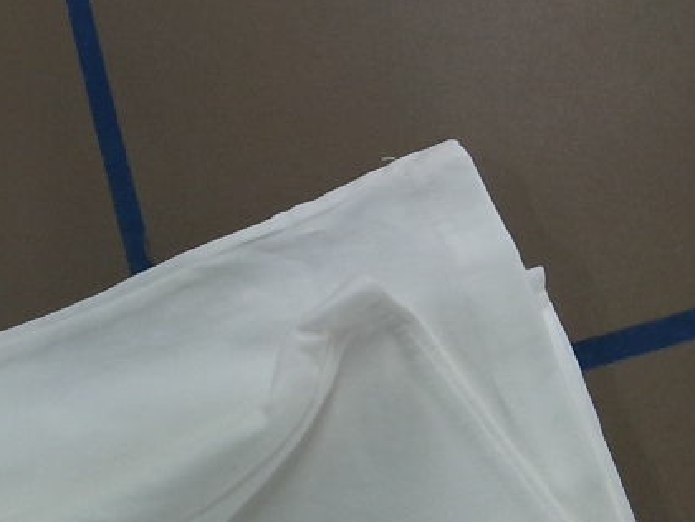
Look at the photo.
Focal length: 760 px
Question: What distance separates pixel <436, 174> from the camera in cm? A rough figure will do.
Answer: about 28 centimeters

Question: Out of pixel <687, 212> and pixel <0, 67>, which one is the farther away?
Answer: pixel <0, 67>

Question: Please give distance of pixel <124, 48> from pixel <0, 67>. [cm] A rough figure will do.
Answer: about 6 centimeters

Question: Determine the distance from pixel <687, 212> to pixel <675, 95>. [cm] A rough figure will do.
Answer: about 4 centimeters

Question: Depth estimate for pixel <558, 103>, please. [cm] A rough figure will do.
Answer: about 28 centimeters

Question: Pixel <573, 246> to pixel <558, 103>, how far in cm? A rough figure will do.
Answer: about 5 centimeters

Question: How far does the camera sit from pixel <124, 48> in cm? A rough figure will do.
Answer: about 31 centimeters

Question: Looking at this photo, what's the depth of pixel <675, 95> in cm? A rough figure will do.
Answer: about 28 centimeters

